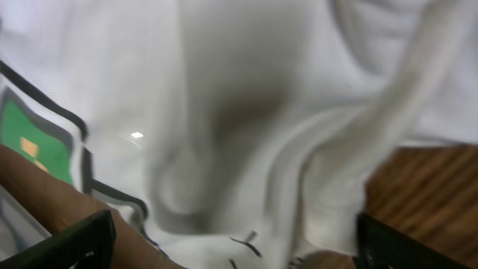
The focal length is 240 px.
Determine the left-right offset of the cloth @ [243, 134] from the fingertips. right by 2 mm
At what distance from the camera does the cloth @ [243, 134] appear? 83 mm
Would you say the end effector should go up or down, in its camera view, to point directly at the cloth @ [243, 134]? up
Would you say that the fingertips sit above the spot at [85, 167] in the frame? no
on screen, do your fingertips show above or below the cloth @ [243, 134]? below
